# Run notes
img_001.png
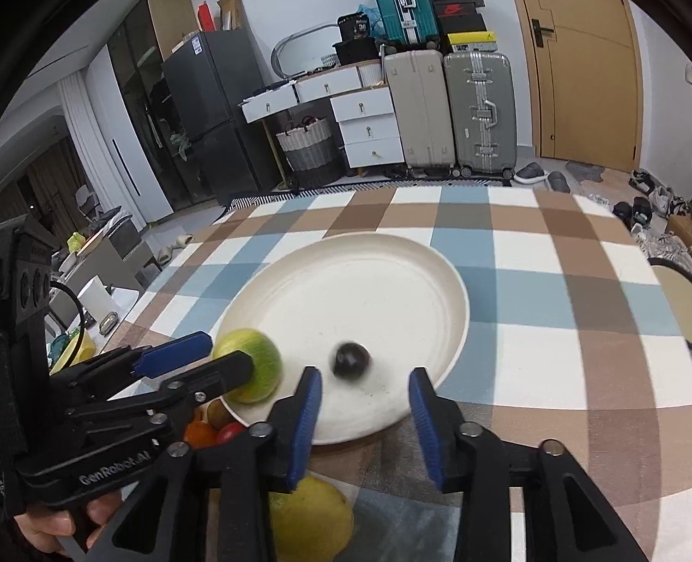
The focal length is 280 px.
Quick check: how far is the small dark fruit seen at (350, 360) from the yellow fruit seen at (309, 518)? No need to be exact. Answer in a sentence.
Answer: The small dark fruit seen at (350, 360) and the yellow fruit seen at (309, 518) sit about 109 mm from each other.
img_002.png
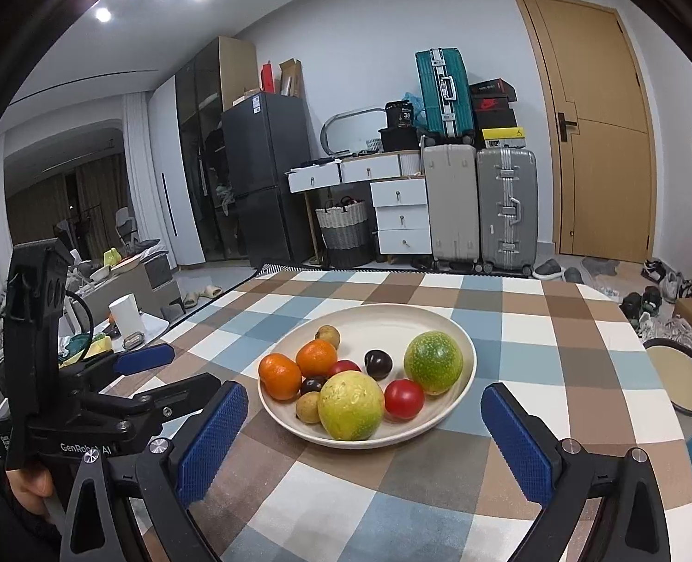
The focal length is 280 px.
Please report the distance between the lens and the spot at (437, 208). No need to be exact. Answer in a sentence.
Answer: The camera is separated from the spot at (437, 208) by 1737 mm.
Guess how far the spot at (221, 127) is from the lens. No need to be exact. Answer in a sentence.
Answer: The spot at (221, 127) sits 2314 mm from the camera.
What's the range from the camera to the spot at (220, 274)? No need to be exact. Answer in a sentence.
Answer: The range from the camera to the spot at (220, 274) is 2908 mm.
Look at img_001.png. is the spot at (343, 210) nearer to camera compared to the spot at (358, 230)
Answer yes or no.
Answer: no
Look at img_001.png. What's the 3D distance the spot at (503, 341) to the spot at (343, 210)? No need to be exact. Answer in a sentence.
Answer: The straight-line distance between the spot at (503, 341) and the spot at (343, 210) is 308 mm.
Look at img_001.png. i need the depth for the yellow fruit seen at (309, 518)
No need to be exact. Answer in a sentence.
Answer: From where the picture was taken, the yellow fruit seen at (309, 518) is about 94 mm away.
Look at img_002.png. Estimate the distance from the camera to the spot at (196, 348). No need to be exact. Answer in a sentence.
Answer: The distance from the camera to the spot at (196, 348) is 398 mm.
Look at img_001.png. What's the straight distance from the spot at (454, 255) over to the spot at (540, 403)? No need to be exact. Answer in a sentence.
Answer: Measured point to point, the spot at (454, 255) and the spot at (540, 403) are 172 mm apart.
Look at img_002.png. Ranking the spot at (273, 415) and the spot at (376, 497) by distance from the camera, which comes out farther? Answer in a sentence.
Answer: Between the spot at (273, 415) and the spot at (376, 497), the object deeper in the scene is the spot at (273, 415).
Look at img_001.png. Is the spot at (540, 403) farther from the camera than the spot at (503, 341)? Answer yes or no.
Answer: no
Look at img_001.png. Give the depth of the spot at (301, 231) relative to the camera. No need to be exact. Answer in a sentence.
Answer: The camera depth at the spot at (301, 231) is 408 mm.
